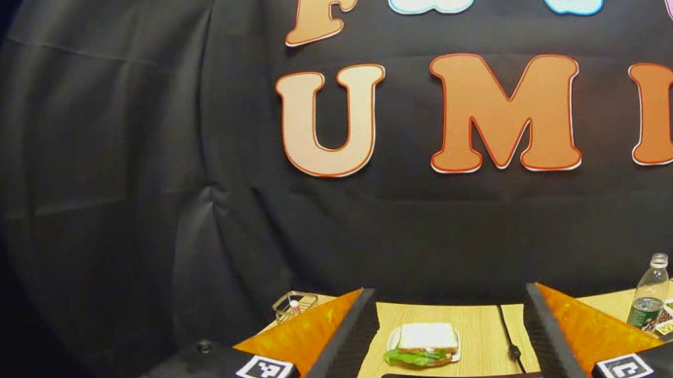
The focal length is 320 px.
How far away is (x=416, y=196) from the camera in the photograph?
2.161ft

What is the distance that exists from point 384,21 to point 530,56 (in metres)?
0.355

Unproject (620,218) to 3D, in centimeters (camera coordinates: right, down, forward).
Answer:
(59.0, 9.9, 45.8)

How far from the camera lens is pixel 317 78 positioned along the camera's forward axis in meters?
0.713

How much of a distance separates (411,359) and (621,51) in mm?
825

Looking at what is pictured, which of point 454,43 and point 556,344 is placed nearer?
point 556,344

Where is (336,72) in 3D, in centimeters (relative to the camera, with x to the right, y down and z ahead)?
(-1.3, -30.7, 69.5)

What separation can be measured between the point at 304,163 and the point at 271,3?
1.827ft

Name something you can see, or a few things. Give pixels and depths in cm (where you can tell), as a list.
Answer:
- wooden table (493,328): 48.9 cm
- water bottle (650,292)

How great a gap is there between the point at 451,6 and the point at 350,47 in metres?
0.266

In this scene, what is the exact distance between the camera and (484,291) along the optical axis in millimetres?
629

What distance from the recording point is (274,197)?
82.7cm

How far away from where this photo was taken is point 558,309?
10.0 centimetres

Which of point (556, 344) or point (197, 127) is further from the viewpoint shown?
point (197, 127)

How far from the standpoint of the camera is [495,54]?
1.751ft

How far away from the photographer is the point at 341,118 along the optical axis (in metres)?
0.703

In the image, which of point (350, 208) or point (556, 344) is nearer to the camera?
point (556, 344)

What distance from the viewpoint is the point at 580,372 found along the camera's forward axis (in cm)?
5.7
